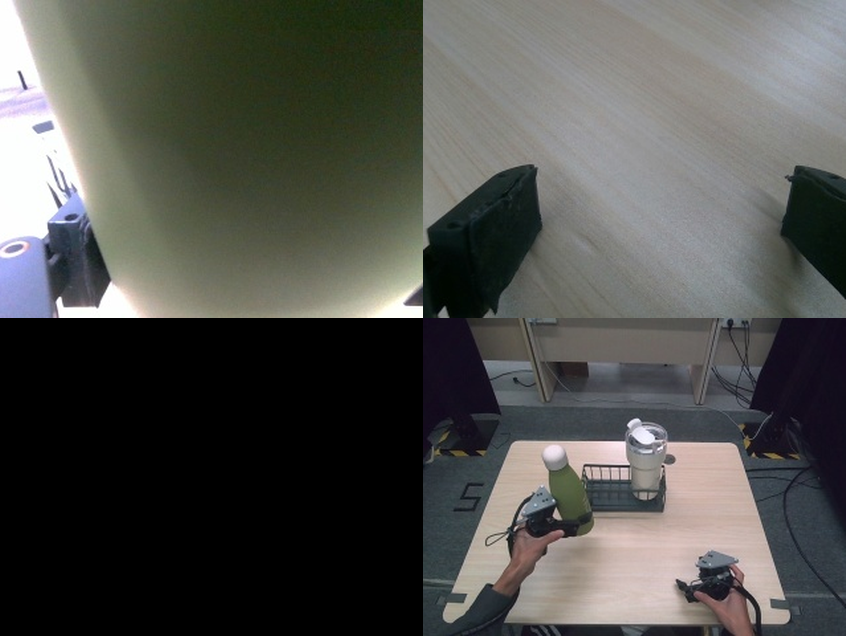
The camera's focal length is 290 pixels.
* **farther item, the point at 37,181 vs the point at 73,262:** The point at 37,181.
* **the point at 28,115-the point at 1,57 closer to camera:** The point at 1,57.
* **larger camera distance the point at 57,271 or the point at 15,86:** The point at 15,86.
* **the point at 4,20 distance from viewpoint:** 1.30 meters.
* **true distance the point at 73,262 to the point at 15,86:** 2.34 meters.
